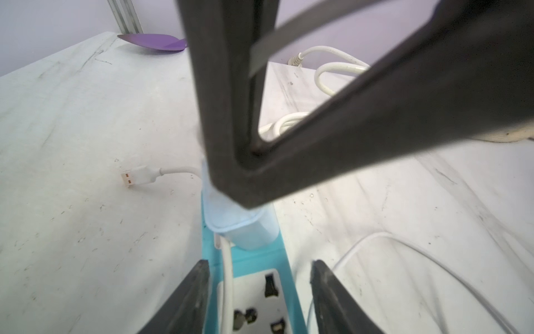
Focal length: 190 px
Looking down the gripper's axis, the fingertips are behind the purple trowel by 359 mm.
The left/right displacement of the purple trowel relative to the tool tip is 171 mm left.
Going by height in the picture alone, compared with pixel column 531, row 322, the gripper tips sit higher.
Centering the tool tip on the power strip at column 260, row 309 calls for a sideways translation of 2 mm left.
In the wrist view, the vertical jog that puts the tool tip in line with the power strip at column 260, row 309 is 8 mm down.
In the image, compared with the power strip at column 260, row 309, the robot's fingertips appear higher.
